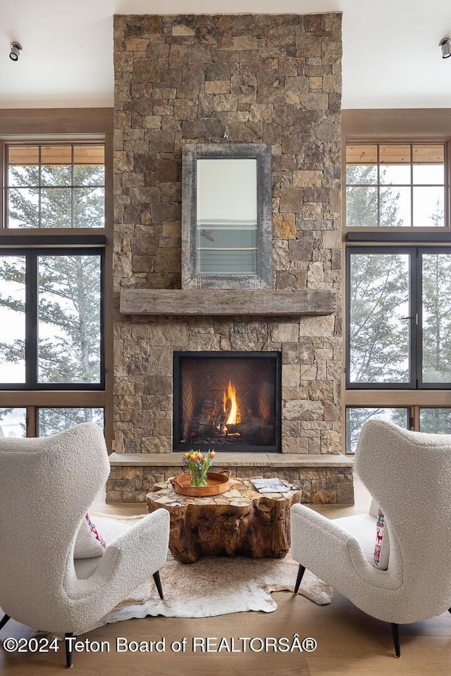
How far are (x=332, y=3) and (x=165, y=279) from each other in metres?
2.54

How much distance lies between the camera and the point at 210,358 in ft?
13.2

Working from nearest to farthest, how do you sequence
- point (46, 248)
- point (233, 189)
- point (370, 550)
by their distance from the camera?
1. point (370, 550)
2. point (233, 189)
3. point (46, 248)

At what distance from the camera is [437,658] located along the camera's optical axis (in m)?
1.89

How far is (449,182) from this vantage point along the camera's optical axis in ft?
16.2

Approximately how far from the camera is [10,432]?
4945mm

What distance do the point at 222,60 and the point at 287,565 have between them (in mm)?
3844

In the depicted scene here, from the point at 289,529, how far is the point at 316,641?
771mm

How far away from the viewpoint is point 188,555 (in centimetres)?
266

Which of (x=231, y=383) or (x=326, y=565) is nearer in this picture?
(x=326, y=565)

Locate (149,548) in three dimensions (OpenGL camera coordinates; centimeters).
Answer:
(-34, -94, -208)

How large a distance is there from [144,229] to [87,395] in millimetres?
1887

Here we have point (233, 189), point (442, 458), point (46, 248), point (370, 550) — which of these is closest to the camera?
point (442, 458)

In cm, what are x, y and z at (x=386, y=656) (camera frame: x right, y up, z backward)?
(65, -129, -189)

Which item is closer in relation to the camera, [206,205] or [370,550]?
[370,550]

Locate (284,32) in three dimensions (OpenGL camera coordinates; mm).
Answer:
(490, 2547, -3889)

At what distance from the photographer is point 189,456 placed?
2.75 meters

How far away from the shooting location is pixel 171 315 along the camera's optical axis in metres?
3.82

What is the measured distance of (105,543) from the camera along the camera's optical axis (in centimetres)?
205

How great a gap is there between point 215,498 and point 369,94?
412 cm

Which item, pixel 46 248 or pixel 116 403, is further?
pixel 46 248

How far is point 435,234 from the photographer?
482 centimetres

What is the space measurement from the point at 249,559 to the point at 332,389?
1615 mm
